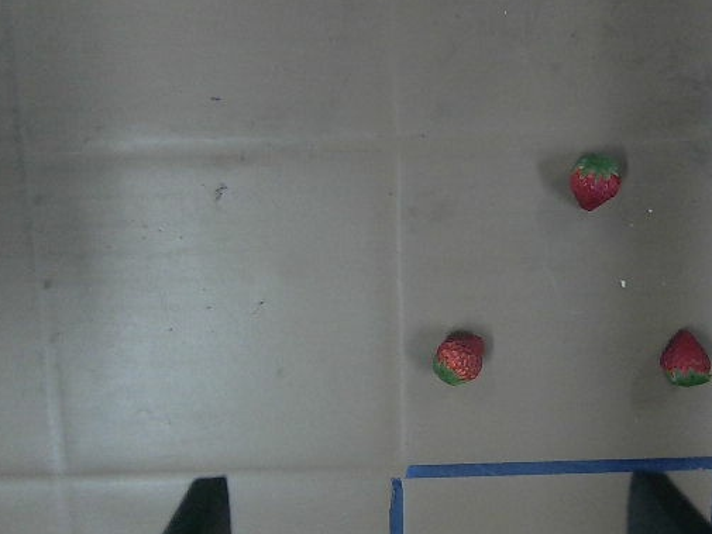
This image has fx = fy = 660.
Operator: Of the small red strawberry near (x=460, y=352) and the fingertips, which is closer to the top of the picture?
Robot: the small red strawberry near (x=460, y=352)
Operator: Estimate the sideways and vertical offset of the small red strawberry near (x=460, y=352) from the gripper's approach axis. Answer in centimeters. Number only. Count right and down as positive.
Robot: 3.9, 3.1
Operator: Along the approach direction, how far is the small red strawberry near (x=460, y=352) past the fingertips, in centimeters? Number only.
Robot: 25.7
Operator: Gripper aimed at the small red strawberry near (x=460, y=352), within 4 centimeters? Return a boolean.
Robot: false
